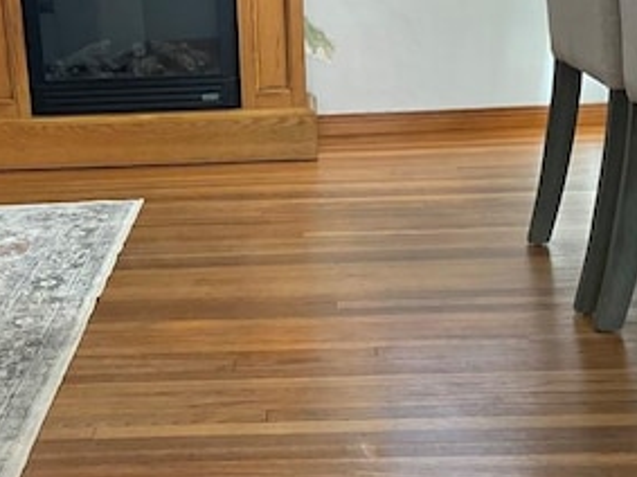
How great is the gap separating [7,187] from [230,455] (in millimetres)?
1753

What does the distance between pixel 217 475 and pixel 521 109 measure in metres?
2.39

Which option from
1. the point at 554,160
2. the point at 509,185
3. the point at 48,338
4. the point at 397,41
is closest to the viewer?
the point at 48,338

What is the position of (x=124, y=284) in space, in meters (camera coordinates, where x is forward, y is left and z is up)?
(2.31, 0.38, -0.09)

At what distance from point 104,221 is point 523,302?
1.06 meters

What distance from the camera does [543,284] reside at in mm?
2237

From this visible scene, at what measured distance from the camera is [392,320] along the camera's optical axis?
2.07 meters

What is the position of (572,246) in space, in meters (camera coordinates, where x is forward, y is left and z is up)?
(2.46, -0.52, -0.02)

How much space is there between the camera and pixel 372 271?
2.35 m

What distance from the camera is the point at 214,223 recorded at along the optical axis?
2.72 m

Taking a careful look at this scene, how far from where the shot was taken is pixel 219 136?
332cm

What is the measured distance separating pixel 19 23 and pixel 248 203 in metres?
0.94

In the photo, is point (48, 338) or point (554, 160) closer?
point (48, 338)

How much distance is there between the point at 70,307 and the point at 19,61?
1.37 metres

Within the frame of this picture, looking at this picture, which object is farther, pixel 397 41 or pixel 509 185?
pixel 397 41

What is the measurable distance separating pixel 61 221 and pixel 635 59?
4.78 ft

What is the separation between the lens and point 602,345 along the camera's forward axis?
6.35ft

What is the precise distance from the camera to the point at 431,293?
221 cm

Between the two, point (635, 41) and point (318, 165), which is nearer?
point (635, 41)

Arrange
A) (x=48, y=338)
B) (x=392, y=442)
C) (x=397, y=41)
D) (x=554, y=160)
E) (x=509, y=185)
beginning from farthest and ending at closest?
1. (x=397, y=41)
2. (x=509, y=185)
3. (x=554, y=160)
4. (x=48, y=338)
5. (x=392, y=442)

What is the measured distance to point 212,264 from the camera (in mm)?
2423

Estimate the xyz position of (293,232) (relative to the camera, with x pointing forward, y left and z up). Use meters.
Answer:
(2.64, 0.06, 0.01)

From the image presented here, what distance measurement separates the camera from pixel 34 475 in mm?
1549
